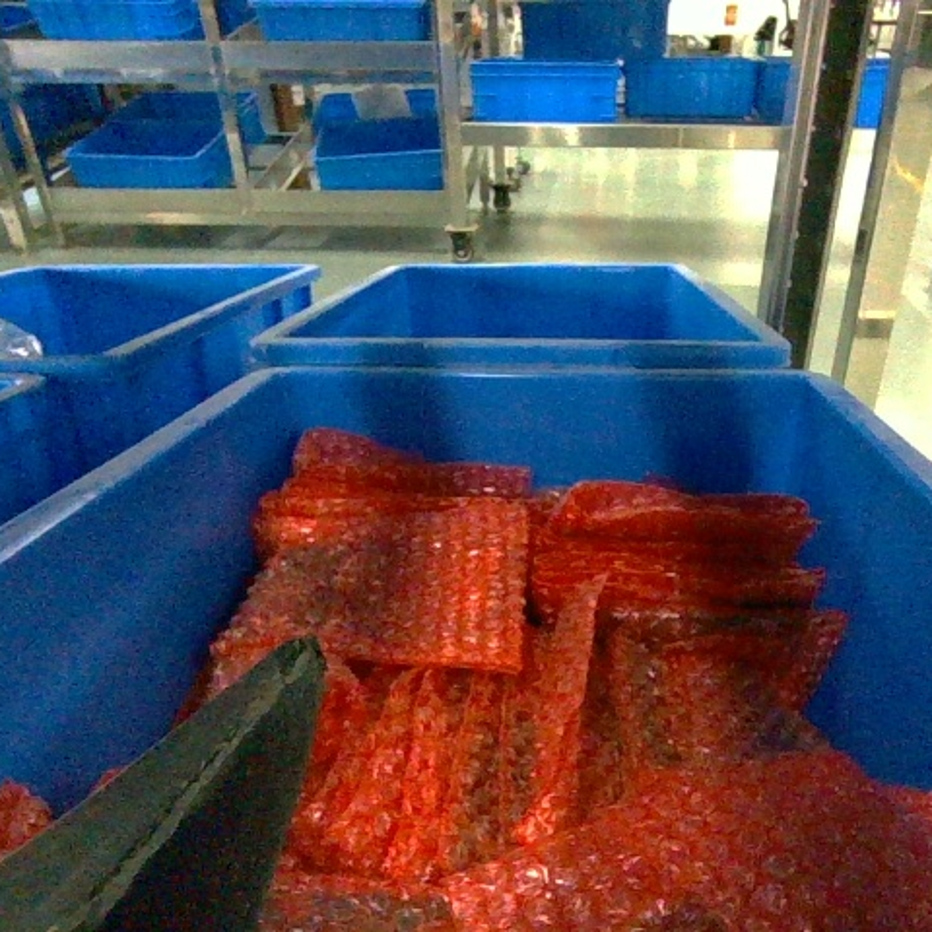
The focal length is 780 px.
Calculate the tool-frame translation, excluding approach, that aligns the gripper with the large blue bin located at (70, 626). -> left: 18.5 cm, then down: 11.3 cm
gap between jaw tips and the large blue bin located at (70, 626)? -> 25.5 cm
